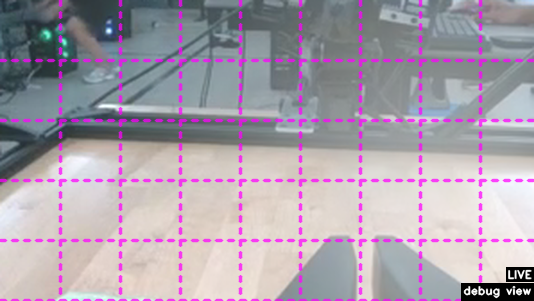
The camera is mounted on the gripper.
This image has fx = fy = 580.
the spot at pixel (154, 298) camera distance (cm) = 42.9
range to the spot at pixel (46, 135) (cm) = 74.8
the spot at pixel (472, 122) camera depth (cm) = 73.7
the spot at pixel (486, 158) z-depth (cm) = 71.4
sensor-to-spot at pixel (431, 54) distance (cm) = 111.9
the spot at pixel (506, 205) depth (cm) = 58.2
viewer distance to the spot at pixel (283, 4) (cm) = 58.7
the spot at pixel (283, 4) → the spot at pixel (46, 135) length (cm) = 35.8
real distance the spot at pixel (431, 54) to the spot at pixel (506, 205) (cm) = 59.5
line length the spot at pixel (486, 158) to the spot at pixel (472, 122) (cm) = 5.3
